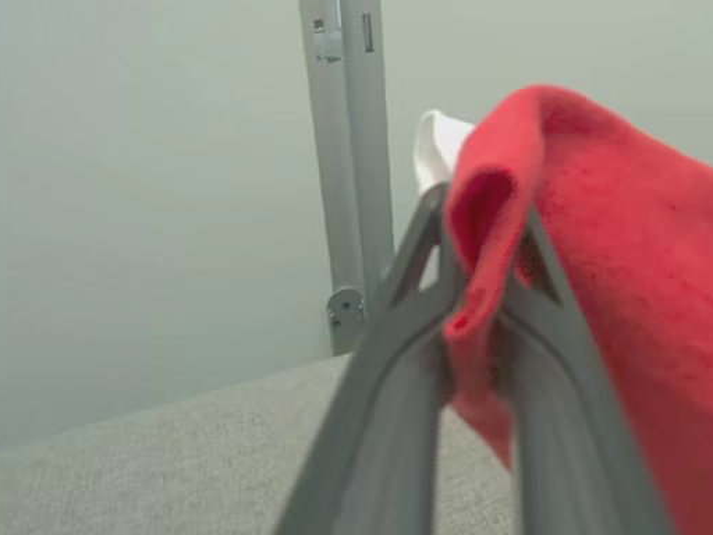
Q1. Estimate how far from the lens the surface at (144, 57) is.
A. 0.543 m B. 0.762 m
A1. A

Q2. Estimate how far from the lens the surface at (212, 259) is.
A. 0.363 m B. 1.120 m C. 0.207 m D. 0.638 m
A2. D

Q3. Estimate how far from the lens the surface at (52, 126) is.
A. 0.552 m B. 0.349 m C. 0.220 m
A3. A

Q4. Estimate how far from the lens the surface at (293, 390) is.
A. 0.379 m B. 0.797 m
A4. A

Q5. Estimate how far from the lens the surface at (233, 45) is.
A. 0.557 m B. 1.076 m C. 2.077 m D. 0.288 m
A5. A

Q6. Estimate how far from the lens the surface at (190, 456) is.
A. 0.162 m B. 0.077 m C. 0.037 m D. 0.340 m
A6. D

